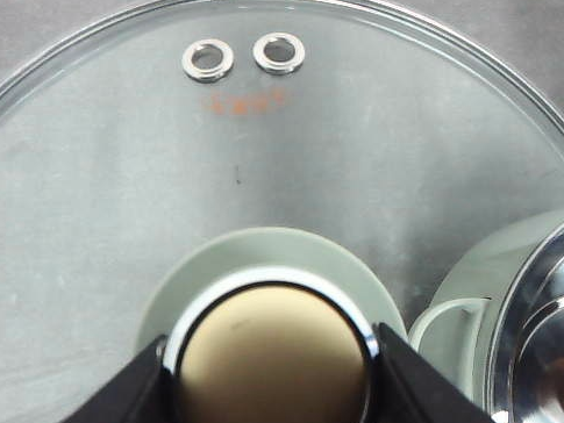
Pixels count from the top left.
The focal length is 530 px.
In this image, which is closer: the point at (208,359) or the point at (125,312)?
point at (208,359)
Relative to the camera, is the lid knob located at (275,382) farther off than the point at (204,178)? (yes/no)
no
Depth reading at the point at (255,191) (meters)?
0.443
Can you tell if the point at (423,121) is closer to the camera than the point at (366,335)? (yes/no)
no
Depth estimate for the point at (466,47), please. Answer in meters.
0.179
